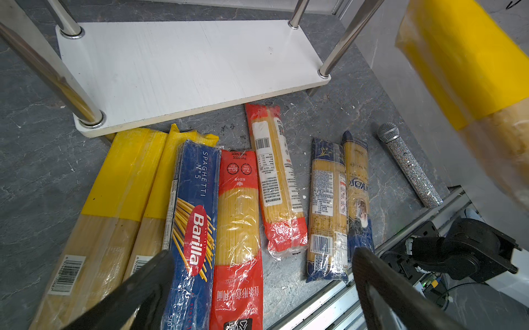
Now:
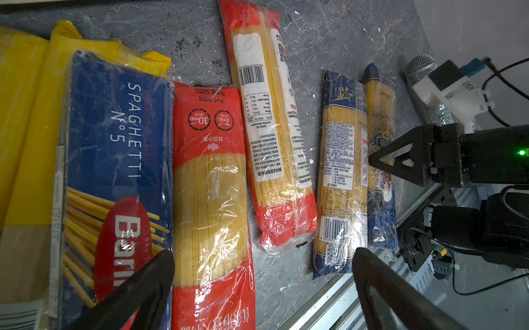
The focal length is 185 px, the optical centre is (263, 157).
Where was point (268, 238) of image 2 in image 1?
[272, 245]
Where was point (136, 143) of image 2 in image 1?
[204, 179]
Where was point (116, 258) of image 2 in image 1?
[193, 234]
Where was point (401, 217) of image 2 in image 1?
[385, 246]
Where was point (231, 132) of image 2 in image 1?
[250, 176]
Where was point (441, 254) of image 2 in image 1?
[433, 286]
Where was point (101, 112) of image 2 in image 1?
[193, 164]
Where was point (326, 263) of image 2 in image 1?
[315, 269]
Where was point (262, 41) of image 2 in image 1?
[269, 125]
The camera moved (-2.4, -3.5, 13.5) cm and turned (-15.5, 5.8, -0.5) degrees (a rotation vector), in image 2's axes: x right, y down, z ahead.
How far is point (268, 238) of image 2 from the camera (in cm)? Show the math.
In image 1: (272, 245)
Lens distortion: small
Without the rotation = (272, 245) rotated by (15.5, -5.8, 0.5) degrees = (253, 189)
Parallax in y = 189 - 238 = -49 px
Pixels from centre = 189 - 157 = 32 px
Depth = (focal length * move down - pixels from centre * move ahead) / parallax = (185 * (-3.5) - 32 * 13.5) / (-49) = (-647.5 - 432) / (-49) = -1079.5 / (-49) = 22.0 cm
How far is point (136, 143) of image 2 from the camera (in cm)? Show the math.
In image 1: (204, 179)
Lens distortion: small
Without the rotation = (204, 179) rotated by (15.5, -5.8, 0.5) degrees = (182, 128)
Parallax in x = 182 - 136 = 46 px
Pixels from centre = 182 - 263 = -81 px
Depth = (focal length * move right - pixels from centre * move ahead) / parallax = (185 * (-2.4) - (-81) * 13.5) / 46 = (-444 - (-1093.5)) / 46 = 649.5 / 46 = 14.1 cm
